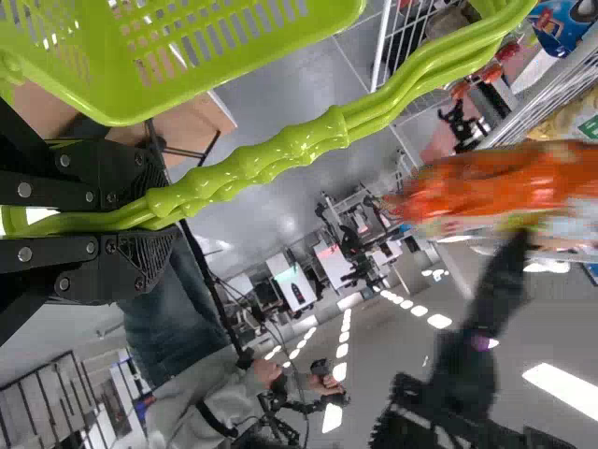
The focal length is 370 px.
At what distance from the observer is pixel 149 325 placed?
3.661ft

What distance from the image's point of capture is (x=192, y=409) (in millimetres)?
1091

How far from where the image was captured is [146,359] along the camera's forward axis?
1.142 meters

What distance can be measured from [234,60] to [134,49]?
89 mm

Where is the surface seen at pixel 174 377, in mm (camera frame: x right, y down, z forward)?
(-385, 486, 1131)

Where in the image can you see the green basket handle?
(270,158)

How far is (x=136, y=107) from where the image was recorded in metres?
0.323

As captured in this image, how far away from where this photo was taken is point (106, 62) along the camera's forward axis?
0.990 feet

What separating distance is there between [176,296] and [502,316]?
0.999m

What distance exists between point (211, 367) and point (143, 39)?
41.43 inches

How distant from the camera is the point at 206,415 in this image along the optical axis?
3.515 ft

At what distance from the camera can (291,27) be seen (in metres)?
0.310

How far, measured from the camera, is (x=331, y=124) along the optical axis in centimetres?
15.5

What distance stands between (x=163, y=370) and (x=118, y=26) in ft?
3.533

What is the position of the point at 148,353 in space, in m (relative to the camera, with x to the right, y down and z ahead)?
(-0.468, 0.412, 1.136)
